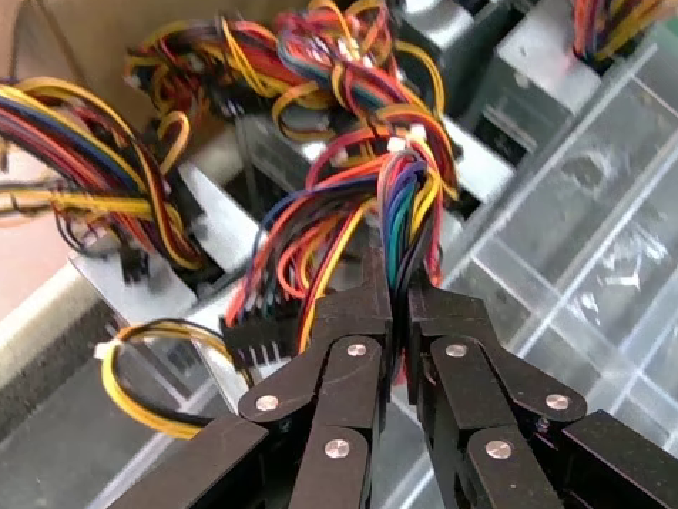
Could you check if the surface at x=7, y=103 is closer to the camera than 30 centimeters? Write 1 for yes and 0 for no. 1
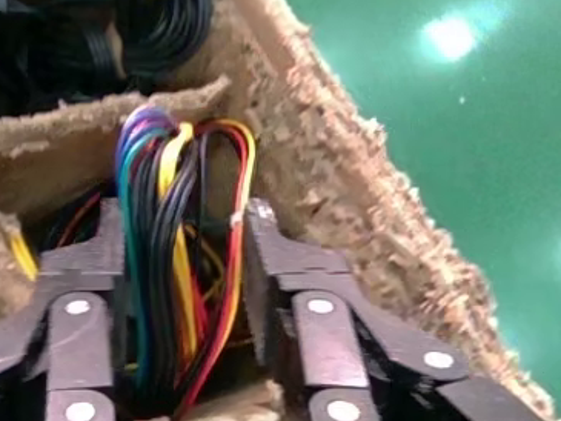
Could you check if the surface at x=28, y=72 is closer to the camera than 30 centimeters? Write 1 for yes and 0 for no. 1
